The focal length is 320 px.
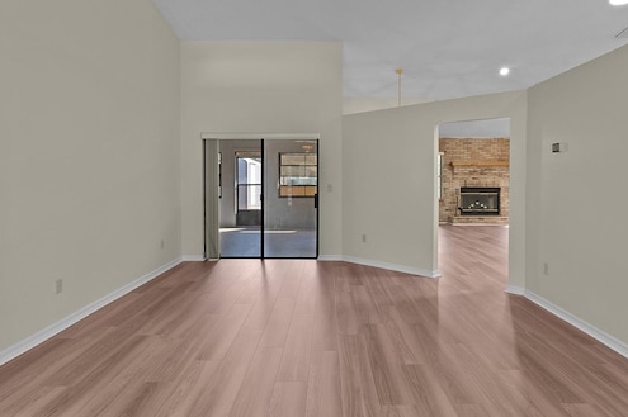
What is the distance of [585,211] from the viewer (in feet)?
8.84

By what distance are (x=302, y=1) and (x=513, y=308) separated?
4.43 m

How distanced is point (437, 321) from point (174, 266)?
12.5ft

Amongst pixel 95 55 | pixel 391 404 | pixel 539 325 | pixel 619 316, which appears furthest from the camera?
pixel 95 55

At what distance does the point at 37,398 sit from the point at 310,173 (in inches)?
162

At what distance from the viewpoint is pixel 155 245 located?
459 centimetres

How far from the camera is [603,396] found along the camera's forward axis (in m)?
1.89

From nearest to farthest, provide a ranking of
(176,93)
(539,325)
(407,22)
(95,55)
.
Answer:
1. (539,325)
2. (95,55)
3. (407,22)
4. (176,93)

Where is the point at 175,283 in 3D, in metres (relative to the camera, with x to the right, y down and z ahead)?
(-1.72, 0.92, 4.27)

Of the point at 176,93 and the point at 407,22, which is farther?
the point at 176,93

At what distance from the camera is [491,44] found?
479 cm

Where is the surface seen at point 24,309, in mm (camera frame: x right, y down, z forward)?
(-2189, 758, 2681)

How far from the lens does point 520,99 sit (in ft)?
11.3

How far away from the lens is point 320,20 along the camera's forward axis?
4469 millimetres

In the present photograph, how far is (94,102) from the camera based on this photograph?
335 cm

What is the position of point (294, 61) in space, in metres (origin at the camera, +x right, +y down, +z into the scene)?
(-0.29, -2.38, 5.07)

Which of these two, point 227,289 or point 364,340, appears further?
point 227,289

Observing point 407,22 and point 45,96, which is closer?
point 45,96

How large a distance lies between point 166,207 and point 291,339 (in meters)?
3.14

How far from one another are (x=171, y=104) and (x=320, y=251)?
10.6 feet

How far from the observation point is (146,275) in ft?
14.3

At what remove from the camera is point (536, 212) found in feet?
10.9

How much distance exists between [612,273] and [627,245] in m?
0.28
